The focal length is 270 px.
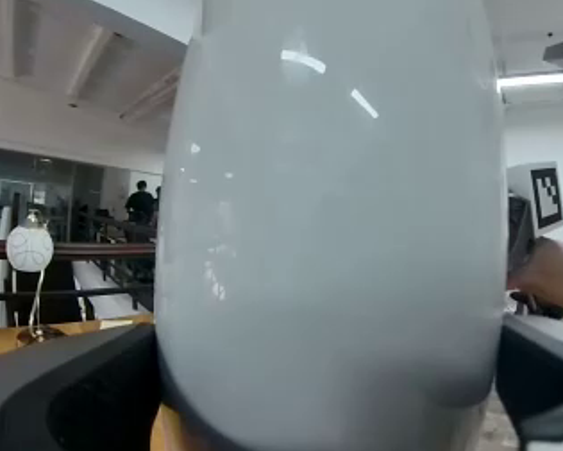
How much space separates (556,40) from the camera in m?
1.778

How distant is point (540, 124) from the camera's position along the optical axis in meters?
2.859

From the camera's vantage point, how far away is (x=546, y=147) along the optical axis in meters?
2.860

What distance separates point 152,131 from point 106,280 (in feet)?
12.934

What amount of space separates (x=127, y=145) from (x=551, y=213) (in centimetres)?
737.1

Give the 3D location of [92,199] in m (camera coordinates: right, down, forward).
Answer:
(-4.506, -0.516, 5.884)

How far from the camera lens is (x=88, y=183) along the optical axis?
5785 millimetres

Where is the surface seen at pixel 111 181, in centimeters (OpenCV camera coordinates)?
(-418.8, -98.2, 617.9)

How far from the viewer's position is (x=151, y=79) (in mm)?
4472

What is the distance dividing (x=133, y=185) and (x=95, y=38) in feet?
12.108

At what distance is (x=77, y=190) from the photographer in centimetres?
561.1

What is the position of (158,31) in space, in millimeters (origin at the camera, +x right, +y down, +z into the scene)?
(-746, -1077, 1278)

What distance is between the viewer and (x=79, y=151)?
529.2 centimetres

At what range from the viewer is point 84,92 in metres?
4.801

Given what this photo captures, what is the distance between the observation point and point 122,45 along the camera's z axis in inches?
135.06
